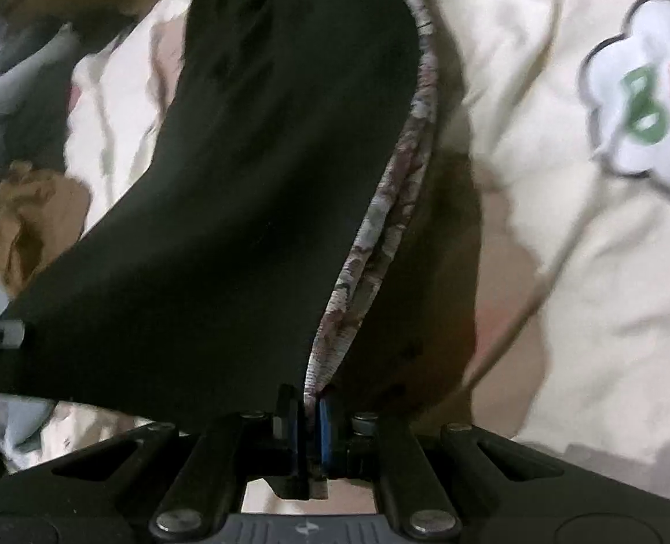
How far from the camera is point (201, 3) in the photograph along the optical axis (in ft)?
1.260

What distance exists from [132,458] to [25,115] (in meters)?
0.913

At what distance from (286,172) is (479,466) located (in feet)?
0.681

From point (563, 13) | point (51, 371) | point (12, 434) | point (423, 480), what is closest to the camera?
point (423, 480)

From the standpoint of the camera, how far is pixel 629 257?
0.173 m

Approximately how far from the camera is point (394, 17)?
0.756 feet

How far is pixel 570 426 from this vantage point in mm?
177

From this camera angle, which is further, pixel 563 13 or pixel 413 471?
pixel 563 13

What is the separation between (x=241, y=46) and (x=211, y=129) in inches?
3.53

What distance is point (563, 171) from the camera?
0.198 m

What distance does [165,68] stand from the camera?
19.43 inches

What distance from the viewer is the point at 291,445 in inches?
3.68

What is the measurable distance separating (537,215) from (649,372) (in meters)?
0.098

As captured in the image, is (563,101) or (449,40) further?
(449,40)

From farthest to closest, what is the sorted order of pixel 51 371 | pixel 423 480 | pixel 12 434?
pixel 12 434, pixel 51 371, pixel 423 480

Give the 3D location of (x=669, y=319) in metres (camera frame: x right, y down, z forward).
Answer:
(0.158, 0.019, 0.156)

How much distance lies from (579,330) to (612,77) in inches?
5.44

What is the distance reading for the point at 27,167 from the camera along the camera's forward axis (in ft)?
2.282

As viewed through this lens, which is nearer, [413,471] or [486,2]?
[413,471]

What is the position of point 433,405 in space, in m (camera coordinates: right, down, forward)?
(0.054, 0.071, 0.220)

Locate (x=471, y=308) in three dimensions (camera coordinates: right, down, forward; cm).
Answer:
(7.2, 1.8, 21.8)

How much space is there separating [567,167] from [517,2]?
11.7 centimetres

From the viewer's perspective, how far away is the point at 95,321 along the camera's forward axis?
0.870 feet
